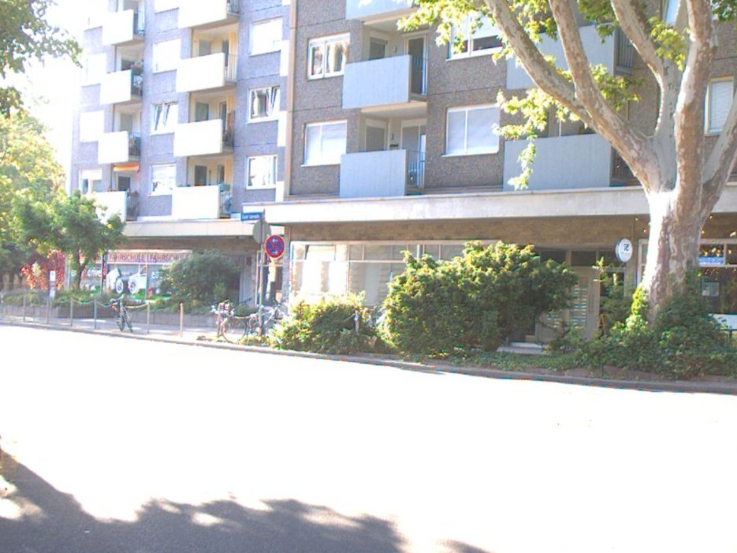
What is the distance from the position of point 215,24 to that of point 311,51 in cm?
1357

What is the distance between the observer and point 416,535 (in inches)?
322

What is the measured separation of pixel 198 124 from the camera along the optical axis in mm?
56777

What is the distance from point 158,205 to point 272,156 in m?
8.61

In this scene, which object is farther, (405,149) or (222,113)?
(222,113)

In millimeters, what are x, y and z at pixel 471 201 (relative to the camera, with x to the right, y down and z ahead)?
(2896, -2003, 35795)

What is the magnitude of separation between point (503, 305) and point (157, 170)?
119 ft

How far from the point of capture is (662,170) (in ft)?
77.9

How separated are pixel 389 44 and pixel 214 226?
48.5 ft

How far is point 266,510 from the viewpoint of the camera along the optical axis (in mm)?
8915

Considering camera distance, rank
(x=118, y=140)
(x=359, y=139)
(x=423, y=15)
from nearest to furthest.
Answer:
(x=423, y=15) → (x=359, y=139) → (x=118, y=140)

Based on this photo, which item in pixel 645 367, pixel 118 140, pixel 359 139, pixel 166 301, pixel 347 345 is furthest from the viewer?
pixel 118 140

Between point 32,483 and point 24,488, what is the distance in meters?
0.27

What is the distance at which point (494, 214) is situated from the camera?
35060mm

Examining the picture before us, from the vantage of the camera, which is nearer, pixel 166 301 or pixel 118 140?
pixel 166 301

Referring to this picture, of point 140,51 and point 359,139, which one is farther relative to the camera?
point 140,51

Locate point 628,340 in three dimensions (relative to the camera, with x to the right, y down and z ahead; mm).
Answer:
(4799, 1118, 23380)

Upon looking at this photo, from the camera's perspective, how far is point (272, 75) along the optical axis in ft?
178

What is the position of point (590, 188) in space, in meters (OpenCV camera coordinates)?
(5.72, -2.15, 32.66)

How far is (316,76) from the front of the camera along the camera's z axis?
43.6 metres

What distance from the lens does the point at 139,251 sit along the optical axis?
61.3 meters

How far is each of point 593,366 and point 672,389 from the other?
233 cm

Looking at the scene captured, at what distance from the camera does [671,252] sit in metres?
23.3
